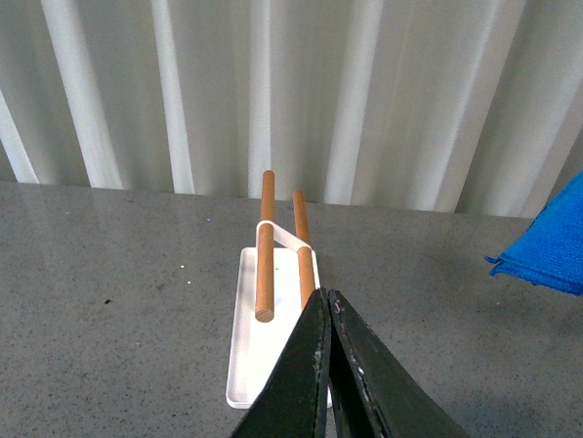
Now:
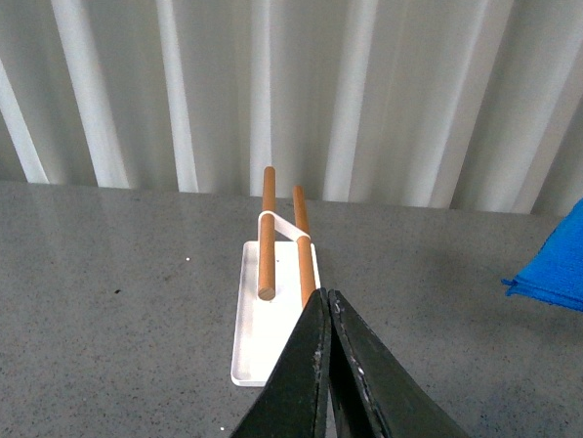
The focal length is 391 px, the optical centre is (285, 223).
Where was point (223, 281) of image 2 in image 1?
[219, 290]
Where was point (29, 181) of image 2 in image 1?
[19, 181]
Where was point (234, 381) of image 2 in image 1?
[230, 403]
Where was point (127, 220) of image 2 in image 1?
[120, 223]
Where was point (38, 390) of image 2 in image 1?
[19, 412]
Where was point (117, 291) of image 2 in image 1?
[107, 302]
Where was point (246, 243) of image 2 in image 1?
[244, 250]
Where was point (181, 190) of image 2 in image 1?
[176, 191]
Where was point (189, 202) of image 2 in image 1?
[185, 205]
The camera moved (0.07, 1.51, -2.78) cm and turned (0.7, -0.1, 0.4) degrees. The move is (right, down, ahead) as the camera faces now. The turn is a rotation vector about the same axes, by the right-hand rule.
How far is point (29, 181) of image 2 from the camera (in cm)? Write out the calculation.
Same point in image 1: (19, 181)
Lens distortion: small
Corrected for the turn = (19, 181) rotated by (-0.7, 0.1, -0.4) degrees = (20, 188)
Shift in x = 20 - 29 = -9 px, too small to triangulate
Estimated depth ≈ 77.8 cm
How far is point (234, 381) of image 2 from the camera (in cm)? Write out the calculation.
Same point in image 1: (230, 403)
Lens distortion: small
Corrected for the turn = (230, 403) rotated by (-0.7, 0.1, -0.4) degrees = (232, 409)
Shift in y = 409 - 381 = 28 px
Pixels from centre = 409 - 223 = 186 px
Depth = (focal length * move down - pixels from centre * move ahead) / shift = (391 * 1.51 - 186 * (-2.78)) / 28 = (590.41 - (-517.08)) / 28 = 1107.49 / 28 = 39.6 cm
